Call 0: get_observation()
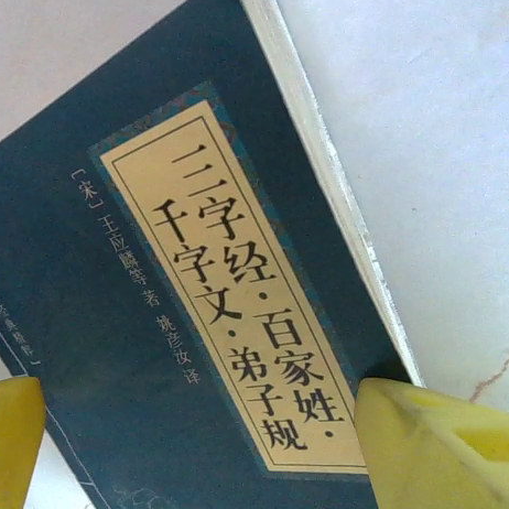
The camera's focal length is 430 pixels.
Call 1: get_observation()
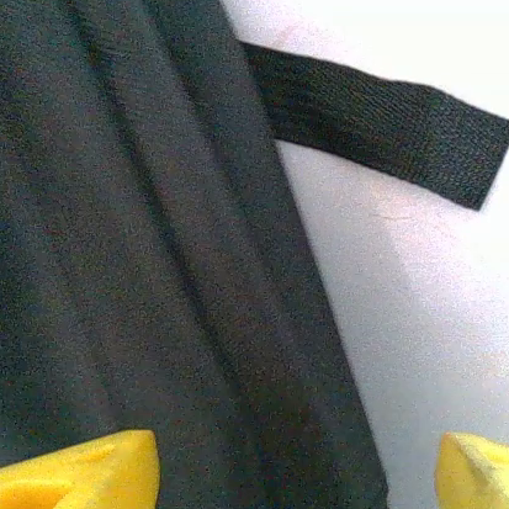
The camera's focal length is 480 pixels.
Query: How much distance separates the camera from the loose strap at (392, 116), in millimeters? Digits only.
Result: 139
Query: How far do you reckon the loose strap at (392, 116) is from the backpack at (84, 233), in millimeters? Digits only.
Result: 96
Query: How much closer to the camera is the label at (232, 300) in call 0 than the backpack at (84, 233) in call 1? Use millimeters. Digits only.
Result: 42
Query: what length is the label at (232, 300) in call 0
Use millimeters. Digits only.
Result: 94
